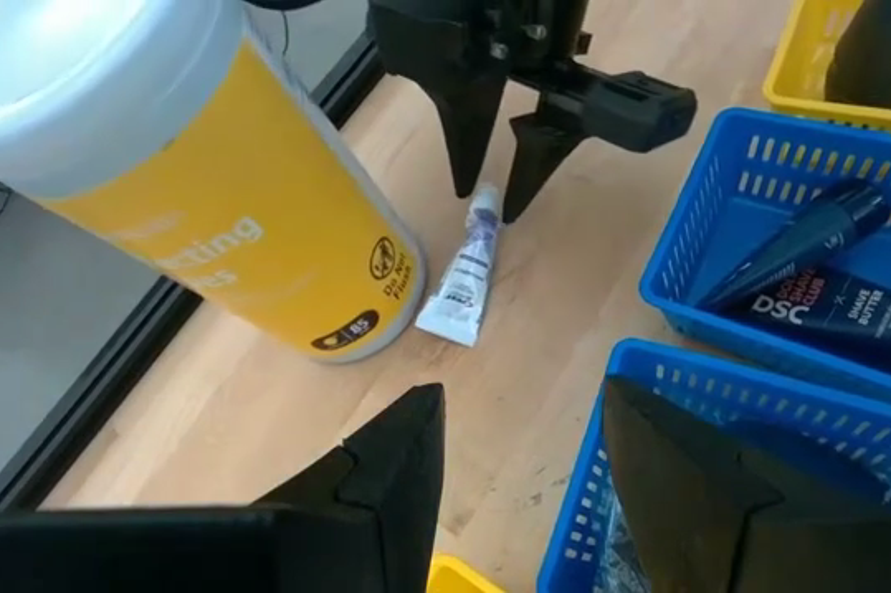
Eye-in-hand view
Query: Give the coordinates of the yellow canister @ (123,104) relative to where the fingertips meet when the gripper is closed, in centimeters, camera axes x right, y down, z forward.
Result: (-11.2, -7.7, 4.6)
